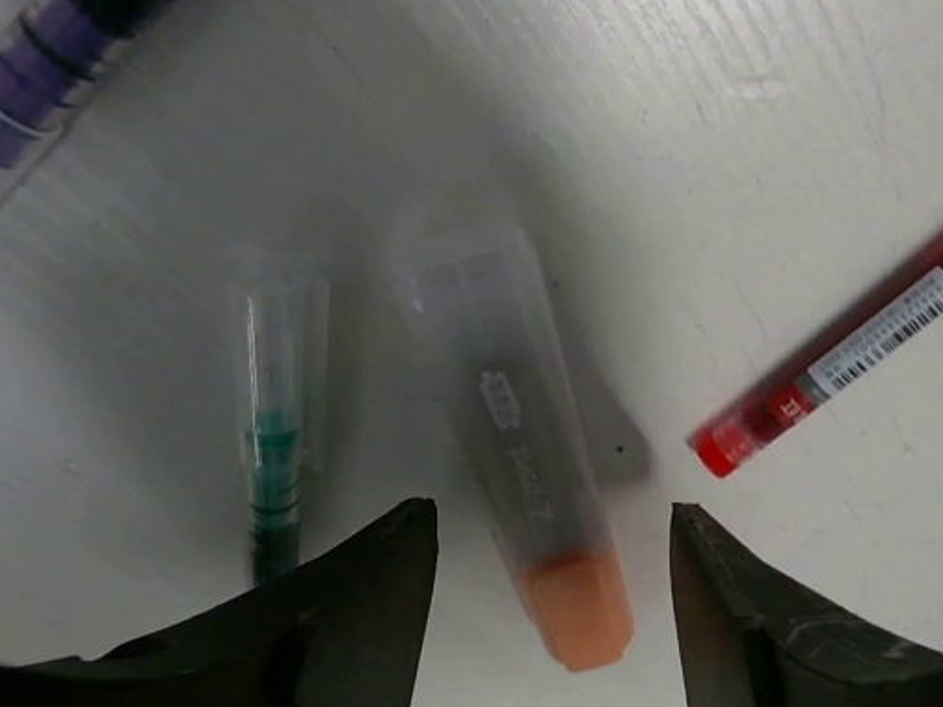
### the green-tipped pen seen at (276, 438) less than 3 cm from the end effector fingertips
No

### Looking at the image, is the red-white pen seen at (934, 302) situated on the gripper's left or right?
Right, no doubt.

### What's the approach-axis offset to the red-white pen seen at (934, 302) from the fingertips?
Around 2.4 cm to go.

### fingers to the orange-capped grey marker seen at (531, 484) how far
Estimated at 1.0 cm.

